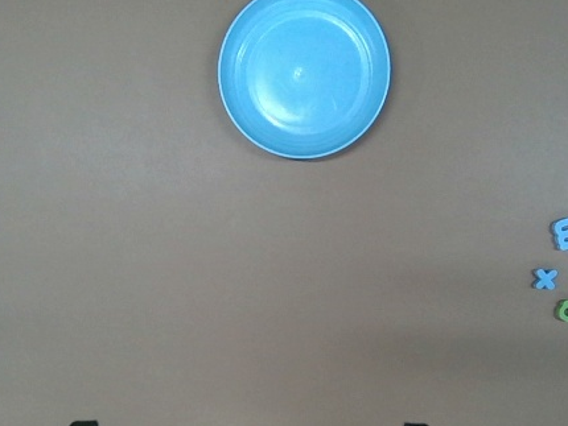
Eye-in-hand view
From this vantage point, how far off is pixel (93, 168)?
25.6 inches.
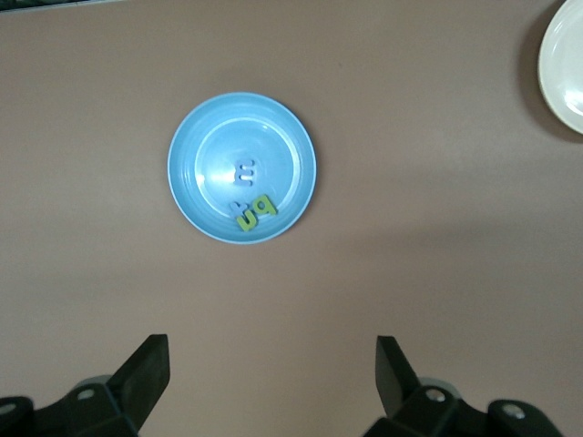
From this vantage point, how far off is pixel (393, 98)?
18.7 inches.
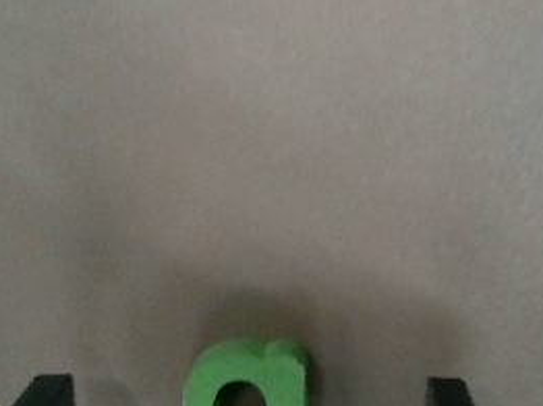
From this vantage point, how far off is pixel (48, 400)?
5.8 inches.
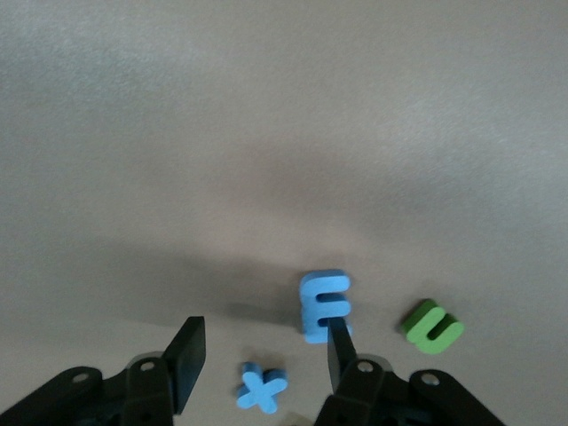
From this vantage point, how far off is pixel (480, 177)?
6.4 inches.
